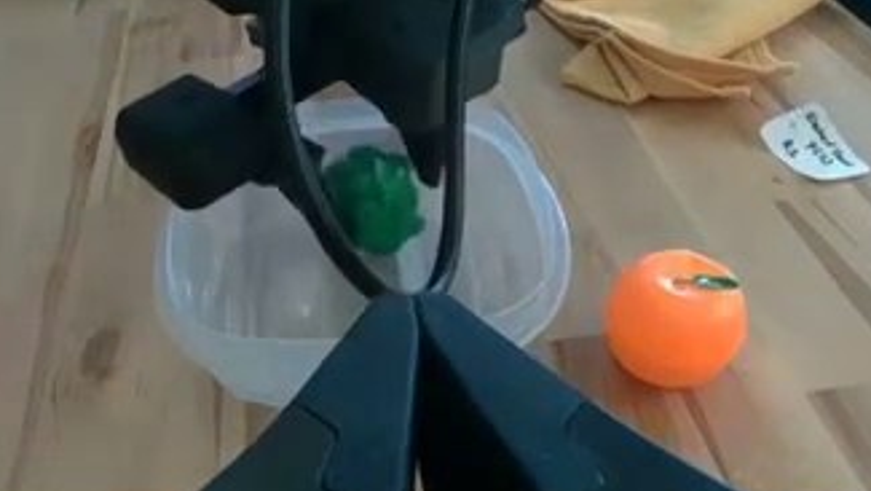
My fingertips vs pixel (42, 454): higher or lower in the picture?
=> higher
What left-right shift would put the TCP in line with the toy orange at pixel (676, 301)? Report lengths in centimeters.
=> 12.1 cm right
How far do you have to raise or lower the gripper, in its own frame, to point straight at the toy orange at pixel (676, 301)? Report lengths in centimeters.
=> 10.3 cm down
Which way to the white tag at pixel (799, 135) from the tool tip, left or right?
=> right
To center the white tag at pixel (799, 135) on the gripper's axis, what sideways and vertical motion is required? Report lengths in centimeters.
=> 24.7 cm right, 8.8 cm down
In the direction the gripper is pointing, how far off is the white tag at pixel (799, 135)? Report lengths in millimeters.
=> ~357 mm
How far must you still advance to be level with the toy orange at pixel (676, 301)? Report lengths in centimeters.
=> ~19.6 cm
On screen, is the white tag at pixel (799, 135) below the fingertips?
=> no
